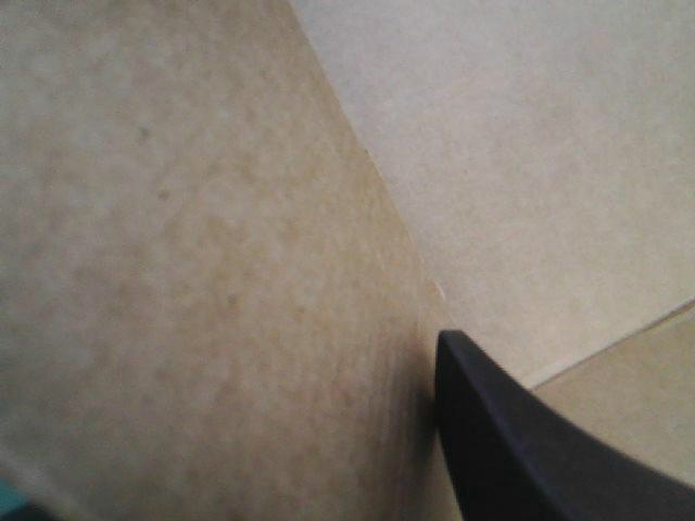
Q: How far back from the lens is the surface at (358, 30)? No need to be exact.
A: Around 7 inches.
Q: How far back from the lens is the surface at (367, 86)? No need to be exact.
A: Around 7 inches.
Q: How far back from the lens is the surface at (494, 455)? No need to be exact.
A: Around 3 inches.
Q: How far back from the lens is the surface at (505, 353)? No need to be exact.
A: Around 8 inches.
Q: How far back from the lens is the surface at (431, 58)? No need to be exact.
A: Around 7 inches.
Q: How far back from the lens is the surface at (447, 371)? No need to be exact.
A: Around 4 inches.
